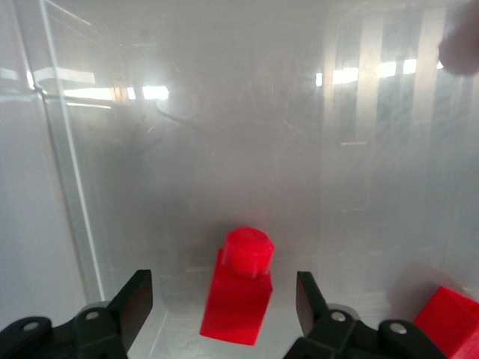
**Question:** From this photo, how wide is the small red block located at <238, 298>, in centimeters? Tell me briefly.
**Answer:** roughly 3.0 cm

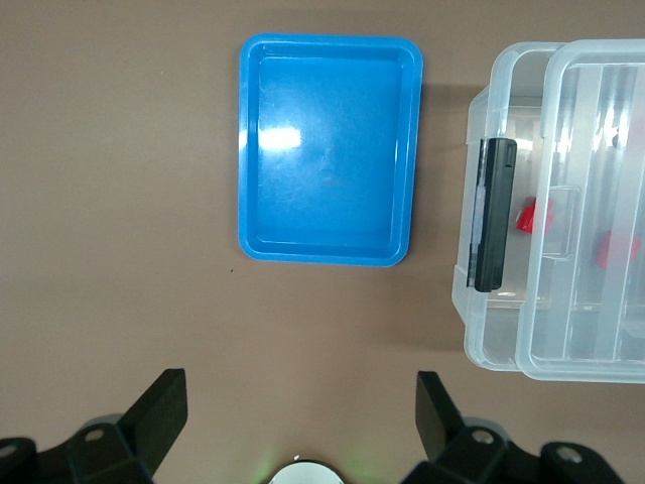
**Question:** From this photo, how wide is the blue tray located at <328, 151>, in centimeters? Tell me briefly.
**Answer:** roughly 26.7 cm

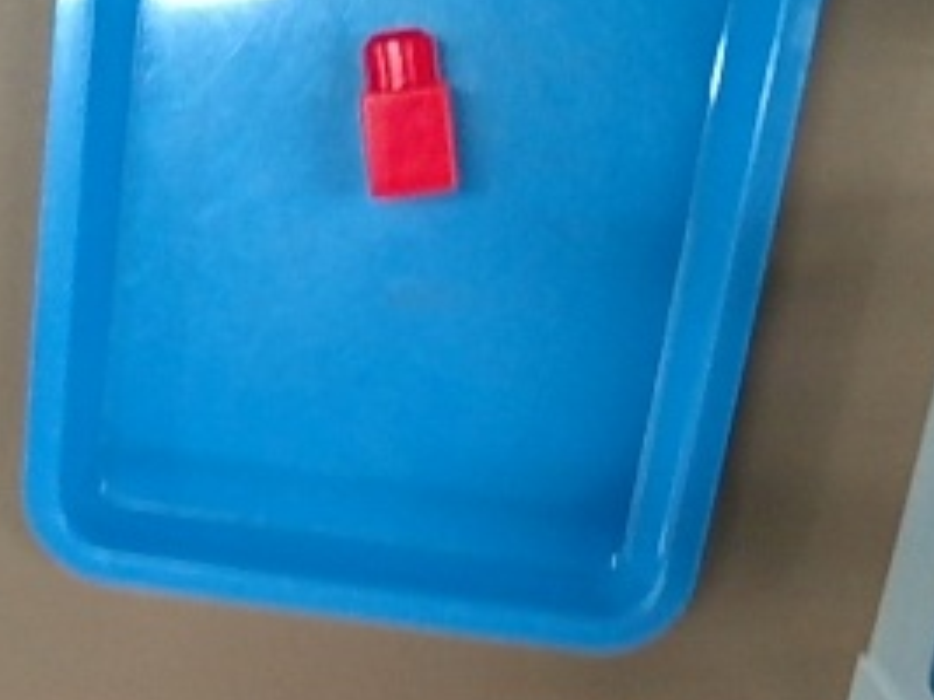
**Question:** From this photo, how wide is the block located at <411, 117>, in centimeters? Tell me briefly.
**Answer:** roughly 3.2 cm

